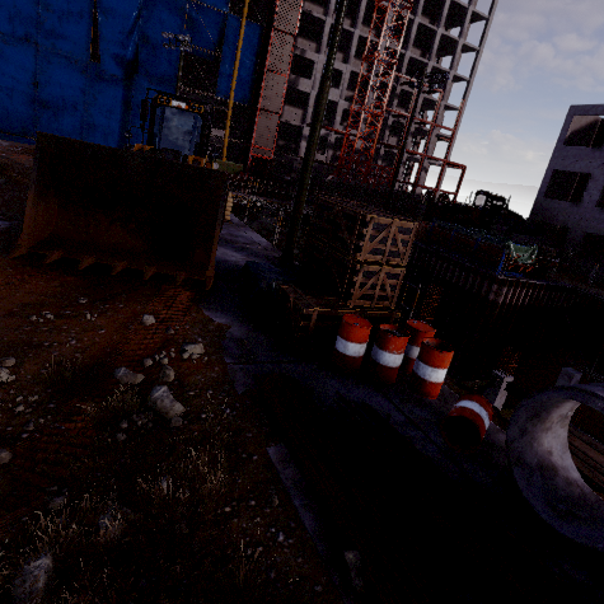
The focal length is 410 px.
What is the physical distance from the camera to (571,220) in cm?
2998

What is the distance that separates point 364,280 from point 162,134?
9671 mm

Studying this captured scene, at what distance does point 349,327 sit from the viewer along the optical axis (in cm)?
711

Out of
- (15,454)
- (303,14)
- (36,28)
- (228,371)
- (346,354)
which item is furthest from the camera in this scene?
(303,14)

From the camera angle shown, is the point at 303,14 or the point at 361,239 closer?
the point at 361,239

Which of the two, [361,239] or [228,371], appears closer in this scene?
[228,371]

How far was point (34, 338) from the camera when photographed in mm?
6073

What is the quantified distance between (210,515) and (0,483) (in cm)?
194

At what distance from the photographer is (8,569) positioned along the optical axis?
320 centimetres

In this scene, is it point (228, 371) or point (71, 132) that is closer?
point (228, 371)

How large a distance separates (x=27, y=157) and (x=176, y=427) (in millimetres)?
27289

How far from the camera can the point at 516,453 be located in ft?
17.3

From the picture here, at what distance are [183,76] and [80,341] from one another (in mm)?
48318

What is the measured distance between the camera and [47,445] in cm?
435

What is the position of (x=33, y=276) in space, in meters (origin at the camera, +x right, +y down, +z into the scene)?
(-5.20, -0.51, 7.82)

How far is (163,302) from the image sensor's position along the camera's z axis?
796cm

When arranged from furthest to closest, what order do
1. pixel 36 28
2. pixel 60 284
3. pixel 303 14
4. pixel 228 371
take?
1. pixel 303 14
2. pixel 36 28
3. pixel 60 284
4. pixel 228 371

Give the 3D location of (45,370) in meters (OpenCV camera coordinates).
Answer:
(-3.44, 0.90, 5.48)

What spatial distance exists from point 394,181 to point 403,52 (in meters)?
32.1

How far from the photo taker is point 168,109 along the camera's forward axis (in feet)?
43.4

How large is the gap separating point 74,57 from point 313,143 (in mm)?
36780

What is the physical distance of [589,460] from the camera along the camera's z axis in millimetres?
6669

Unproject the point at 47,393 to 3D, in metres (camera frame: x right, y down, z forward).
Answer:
(-3.17, 1.13, 5.11)
